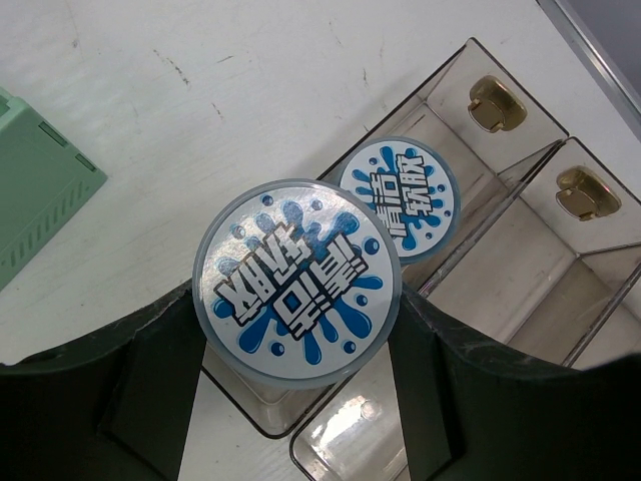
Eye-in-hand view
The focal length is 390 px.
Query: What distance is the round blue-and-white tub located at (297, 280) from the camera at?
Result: 11.7 centimeters
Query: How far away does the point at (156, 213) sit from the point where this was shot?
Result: 24.2 centimeters
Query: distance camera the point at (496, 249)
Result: 26.6 centimeters
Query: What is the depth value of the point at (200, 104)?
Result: 25.8 centimeters
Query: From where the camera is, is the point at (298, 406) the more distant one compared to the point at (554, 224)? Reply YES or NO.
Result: NO
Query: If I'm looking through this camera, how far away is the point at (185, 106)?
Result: 25.6 centimeters
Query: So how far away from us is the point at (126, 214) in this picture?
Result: 23.9 centimeters
